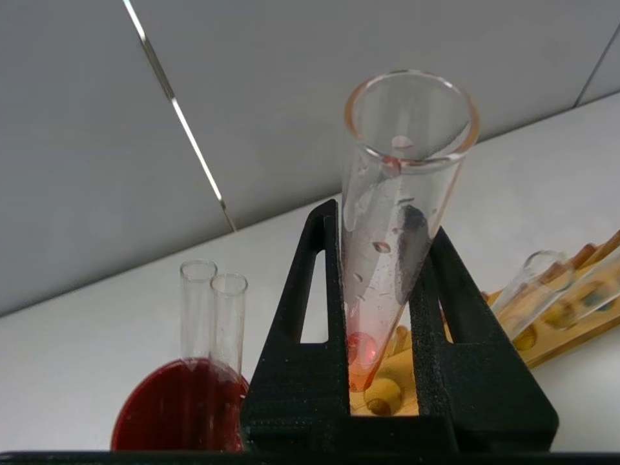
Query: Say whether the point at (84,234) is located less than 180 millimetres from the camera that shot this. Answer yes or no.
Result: No.
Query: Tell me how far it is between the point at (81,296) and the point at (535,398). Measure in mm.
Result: 405
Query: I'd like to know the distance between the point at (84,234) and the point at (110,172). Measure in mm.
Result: 71
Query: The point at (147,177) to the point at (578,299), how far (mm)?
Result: 311
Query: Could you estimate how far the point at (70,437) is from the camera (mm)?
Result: 324
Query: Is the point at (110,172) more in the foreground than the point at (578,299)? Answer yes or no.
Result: No.
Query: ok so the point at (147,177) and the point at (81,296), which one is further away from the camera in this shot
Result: point at (81,296)
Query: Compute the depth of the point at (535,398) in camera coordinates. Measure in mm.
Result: 67
